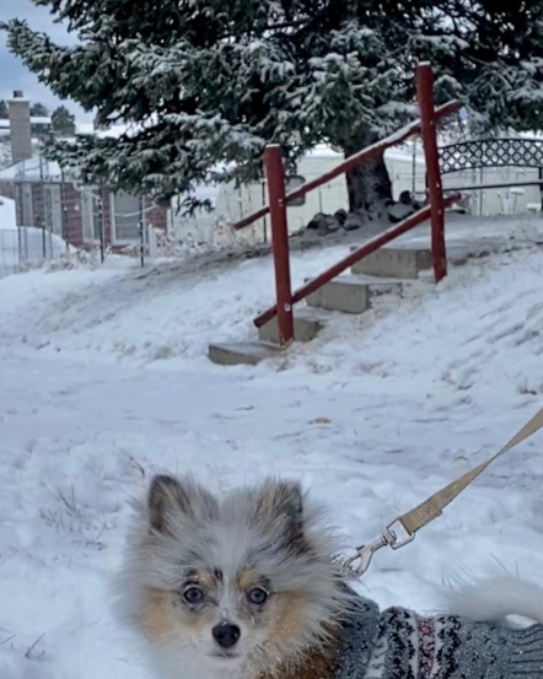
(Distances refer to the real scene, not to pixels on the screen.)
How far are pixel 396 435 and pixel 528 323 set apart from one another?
2515 mm

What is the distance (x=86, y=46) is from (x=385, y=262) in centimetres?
616

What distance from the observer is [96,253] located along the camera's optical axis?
23.5 m

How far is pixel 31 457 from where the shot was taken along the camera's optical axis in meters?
6.33

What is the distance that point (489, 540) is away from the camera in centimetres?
447

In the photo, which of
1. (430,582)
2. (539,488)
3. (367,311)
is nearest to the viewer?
(430,582)

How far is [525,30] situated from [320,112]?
4652 mm

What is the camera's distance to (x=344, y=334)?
1020 centimetres

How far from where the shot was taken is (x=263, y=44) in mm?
13628

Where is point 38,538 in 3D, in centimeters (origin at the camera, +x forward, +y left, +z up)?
(490, 116, -99)

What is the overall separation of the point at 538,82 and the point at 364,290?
6.17 m

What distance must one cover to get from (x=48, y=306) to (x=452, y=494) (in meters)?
13.9

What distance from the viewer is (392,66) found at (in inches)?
548

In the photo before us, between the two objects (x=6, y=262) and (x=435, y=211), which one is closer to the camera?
(x=435, y=211)

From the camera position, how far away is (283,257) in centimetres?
1066

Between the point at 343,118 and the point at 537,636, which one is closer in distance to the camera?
the point at 537,636

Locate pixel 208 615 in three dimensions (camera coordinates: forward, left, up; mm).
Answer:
(2419, 156, -680)

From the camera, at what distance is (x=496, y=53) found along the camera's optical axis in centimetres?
1575

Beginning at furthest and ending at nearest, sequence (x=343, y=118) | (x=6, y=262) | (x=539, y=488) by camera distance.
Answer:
(x=6, y=262) → (x=343, y=118) → (x=539, y=488)

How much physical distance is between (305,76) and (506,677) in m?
12.3

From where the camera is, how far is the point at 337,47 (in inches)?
540

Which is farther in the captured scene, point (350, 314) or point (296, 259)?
point (296, 259)

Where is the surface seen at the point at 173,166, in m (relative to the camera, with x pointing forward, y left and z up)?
(14.51, 1.42, 2.52)
